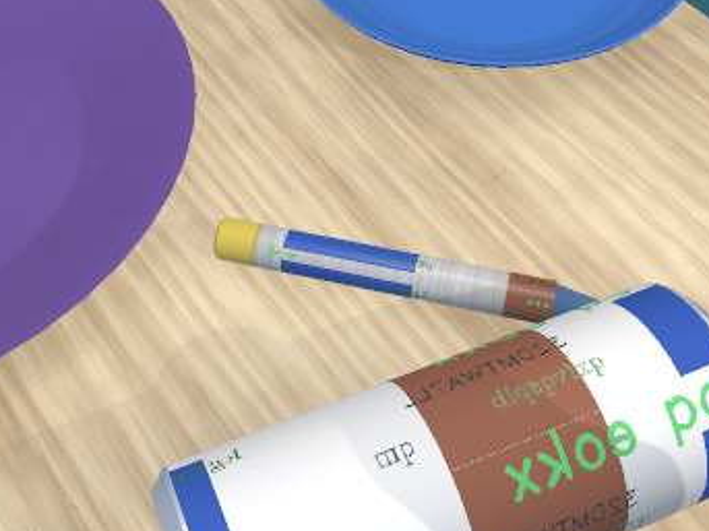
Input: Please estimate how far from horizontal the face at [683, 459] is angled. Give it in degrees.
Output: 55
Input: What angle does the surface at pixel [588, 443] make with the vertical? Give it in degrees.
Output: 60
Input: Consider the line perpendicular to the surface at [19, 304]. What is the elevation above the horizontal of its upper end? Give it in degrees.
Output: 68
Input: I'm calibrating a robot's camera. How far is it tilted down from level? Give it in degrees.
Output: 54
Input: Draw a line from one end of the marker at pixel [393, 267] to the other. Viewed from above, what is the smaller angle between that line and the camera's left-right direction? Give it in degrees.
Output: 14
